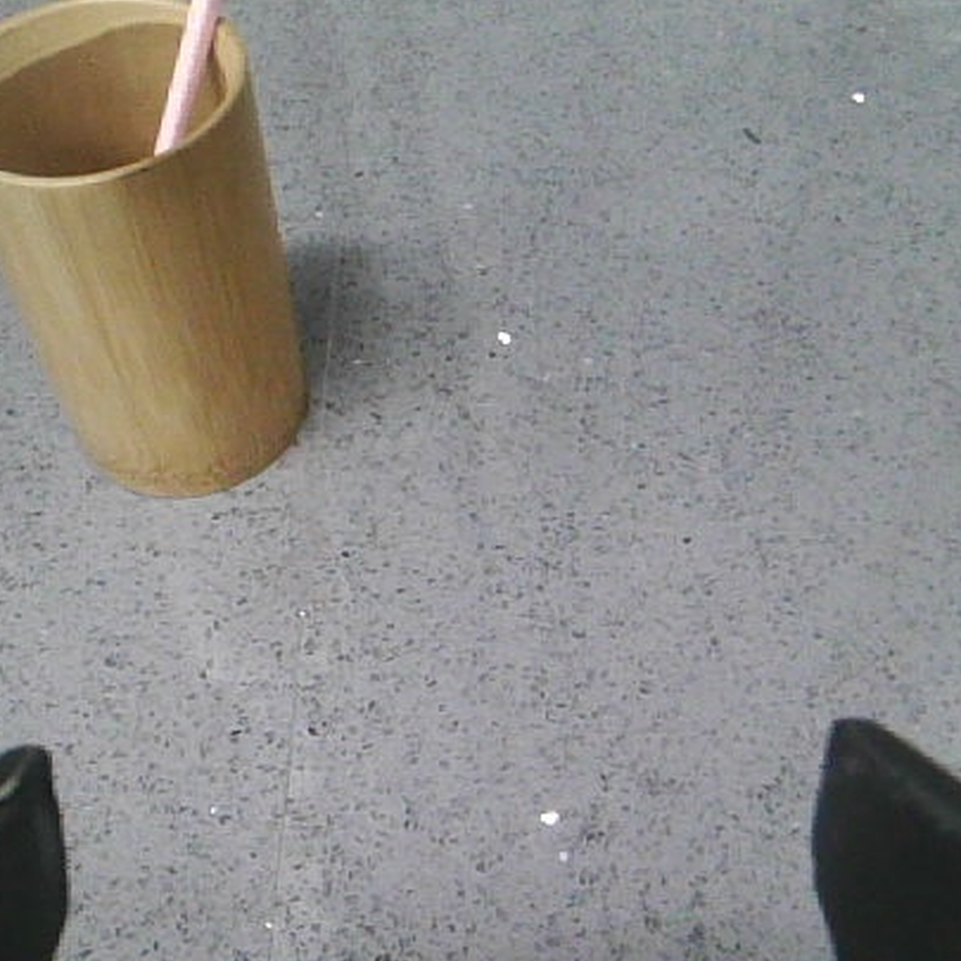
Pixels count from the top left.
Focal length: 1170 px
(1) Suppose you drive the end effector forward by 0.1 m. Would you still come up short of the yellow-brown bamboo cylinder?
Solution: Yes
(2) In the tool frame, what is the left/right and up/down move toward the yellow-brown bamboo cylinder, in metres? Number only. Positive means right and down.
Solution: [-0.079, -0.028]
